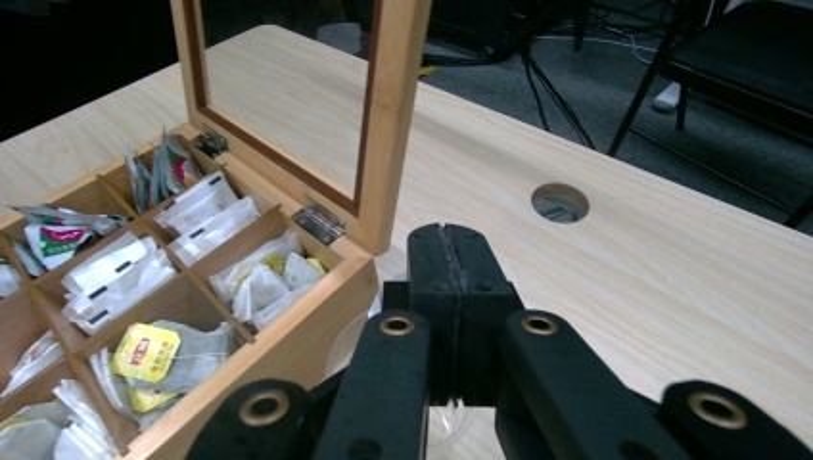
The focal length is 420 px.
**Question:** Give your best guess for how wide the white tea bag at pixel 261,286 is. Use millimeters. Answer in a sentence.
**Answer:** That'd be about 19 millimeters.

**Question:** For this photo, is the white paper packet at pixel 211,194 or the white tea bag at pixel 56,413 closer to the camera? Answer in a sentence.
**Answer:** That's the white tea bag.

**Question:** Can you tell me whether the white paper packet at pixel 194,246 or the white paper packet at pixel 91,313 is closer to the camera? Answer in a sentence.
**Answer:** The white paper packet at pixel 91,313 is closer.

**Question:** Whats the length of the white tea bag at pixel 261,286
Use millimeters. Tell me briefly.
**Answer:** Roughly 33 millimeters at its longest.

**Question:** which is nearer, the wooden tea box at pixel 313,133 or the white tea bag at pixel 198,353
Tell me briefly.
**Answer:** The white tea bag, it seems.

